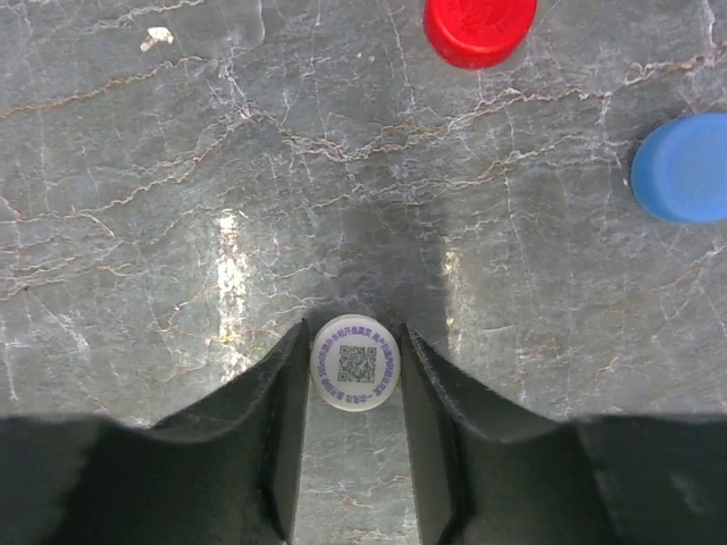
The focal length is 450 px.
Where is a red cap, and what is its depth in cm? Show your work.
Position in the image: (479, 25)
Edges: (425, 35), (526, 35)
Size in the image = 526 − 425 = 101 px
Real size ≈ 2.9 cm
Depth = focal length × real size / size in the image = 450 × 2.9 / 101 = 12.9 cm
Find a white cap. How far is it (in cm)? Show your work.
Position in the image: (358, 366)
Edges: (355, 315), (355, 411)
Size in the image = 411 − 315 = 96 px
Real size ≈ 3.1 cm
Depth = focal length × real size / size in the image = 450 × 3.1 / 96 = 14.5 cm
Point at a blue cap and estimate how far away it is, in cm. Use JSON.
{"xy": [686, 168], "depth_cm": 13.2}
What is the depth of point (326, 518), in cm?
16.5
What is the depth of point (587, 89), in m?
0.138
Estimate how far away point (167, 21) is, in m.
0.140
